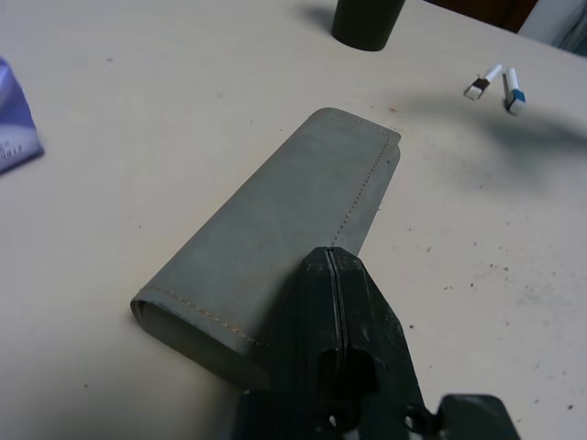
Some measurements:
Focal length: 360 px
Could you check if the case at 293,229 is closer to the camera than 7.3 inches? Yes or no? yes
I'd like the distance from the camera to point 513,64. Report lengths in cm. I'd say 42.5 centimetres.
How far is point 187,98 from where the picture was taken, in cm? 23.2 centimetres from the camera.
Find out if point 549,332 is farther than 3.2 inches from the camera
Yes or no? yes
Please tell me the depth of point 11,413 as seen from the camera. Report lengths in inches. Maybe 4.0 inches.
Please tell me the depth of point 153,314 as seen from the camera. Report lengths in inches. Depth: 4.4 inches.
